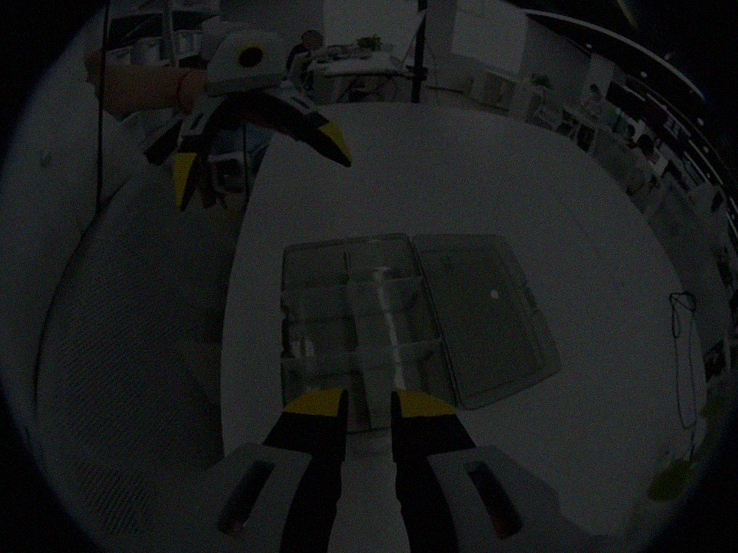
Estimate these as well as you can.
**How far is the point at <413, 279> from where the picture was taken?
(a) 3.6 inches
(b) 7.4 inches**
b

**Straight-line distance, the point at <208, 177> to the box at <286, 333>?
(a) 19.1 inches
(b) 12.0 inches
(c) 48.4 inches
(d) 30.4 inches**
c

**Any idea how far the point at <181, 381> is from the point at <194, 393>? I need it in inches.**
0.7 inches

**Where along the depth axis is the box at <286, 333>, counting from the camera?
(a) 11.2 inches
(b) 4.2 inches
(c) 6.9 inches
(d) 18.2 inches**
c

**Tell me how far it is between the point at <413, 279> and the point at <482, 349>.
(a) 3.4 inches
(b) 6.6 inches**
a

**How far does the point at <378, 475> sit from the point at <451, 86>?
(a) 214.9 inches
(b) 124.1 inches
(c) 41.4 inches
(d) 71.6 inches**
a

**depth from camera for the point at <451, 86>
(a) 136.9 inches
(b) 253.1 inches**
a

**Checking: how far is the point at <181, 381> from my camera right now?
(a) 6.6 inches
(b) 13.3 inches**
a

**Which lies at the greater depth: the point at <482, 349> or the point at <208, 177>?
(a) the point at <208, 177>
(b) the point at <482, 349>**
a

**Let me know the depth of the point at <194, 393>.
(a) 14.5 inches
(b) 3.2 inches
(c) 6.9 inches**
c

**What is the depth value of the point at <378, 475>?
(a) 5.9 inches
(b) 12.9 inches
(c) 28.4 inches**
a

